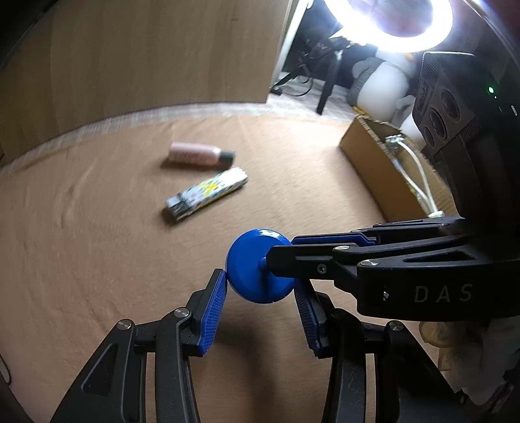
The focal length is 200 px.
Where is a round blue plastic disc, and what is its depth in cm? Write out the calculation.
Location: (257, 285)
Opposite edges: (256, 229), (263, 303)
Apparent span = sqrt((263 - 256)**2 + (303 - 229)**2) = 74 px
True span ~ 4.8 cm
Distance = focal length * true span / apparent span = 200 * 4.8 / 74 = 13.0 cm
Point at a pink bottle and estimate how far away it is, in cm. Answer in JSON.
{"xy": [199, 155], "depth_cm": 19.5}
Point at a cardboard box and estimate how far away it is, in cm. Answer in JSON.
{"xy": [361, 143], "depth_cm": 25.5}
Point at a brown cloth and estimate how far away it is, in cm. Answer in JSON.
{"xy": [91, 254], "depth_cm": 12.8}
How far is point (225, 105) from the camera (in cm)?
29.0
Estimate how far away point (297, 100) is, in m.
0.372
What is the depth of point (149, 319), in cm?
12.1
